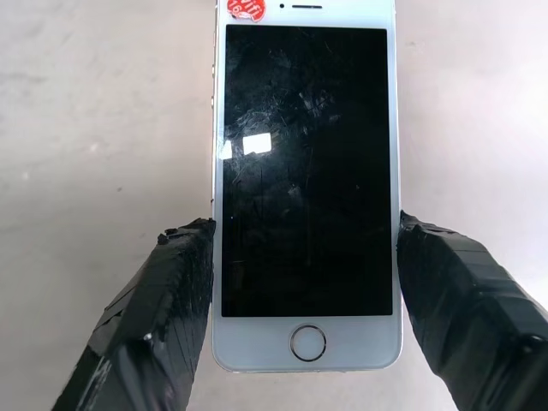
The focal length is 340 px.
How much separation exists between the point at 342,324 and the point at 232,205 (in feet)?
0.145

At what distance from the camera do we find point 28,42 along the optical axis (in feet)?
0.341

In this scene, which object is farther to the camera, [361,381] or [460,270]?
[361,381]

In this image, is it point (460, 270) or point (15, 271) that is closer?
point (460, 270)

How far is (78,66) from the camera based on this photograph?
0.107 m

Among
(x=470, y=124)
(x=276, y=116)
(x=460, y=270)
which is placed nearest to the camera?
(x=460, y=270)

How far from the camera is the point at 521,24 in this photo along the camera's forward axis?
5.18 inches

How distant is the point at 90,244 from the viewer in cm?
10.4

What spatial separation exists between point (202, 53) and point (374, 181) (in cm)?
7.0

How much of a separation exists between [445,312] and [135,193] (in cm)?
9.1

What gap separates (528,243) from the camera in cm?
12.5

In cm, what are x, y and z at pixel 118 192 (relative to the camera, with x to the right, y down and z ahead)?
(-4.8, -0.4, 10.7)

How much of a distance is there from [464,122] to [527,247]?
0.052m

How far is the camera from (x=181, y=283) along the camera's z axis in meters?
0.066

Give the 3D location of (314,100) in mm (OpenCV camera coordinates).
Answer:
(13, -30, 97)

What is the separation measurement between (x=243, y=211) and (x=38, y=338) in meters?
0.072

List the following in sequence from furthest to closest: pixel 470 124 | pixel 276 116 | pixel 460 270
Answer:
pixel 470 124
pixel 276 116
pixel 460 270

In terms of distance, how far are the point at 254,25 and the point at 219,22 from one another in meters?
0.010

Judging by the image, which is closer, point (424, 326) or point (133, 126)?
point (424, 326)

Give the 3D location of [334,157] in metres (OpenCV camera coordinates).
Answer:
(0.018, -0.013, 0.096)

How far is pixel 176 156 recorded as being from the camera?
110 millimetres

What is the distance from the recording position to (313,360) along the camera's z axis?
92 millimetres

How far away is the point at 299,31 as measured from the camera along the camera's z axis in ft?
0.319
